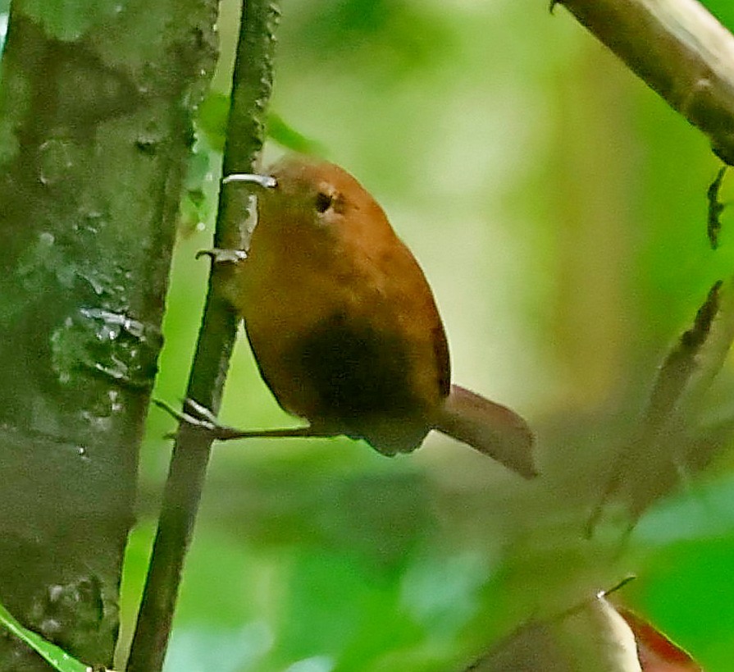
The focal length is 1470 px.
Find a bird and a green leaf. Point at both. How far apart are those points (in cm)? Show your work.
Bird: at (352, 322), depth ≈ 39.0 cm
Green leaf: at (275, 126), depth ≈ 42.2 cm
Offset across the image ≈ 6.1 cm
Depth offset = 42.2 - 39.0 = 3.2 cm
Straight-line distance = √(offset across the image² + depth offset²) = √(6.1² + 3.2²) = 6.9 cm
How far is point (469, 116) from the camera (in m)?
0.476
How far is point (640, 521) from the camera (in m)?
0.444
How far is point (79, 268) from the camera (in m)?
0.384
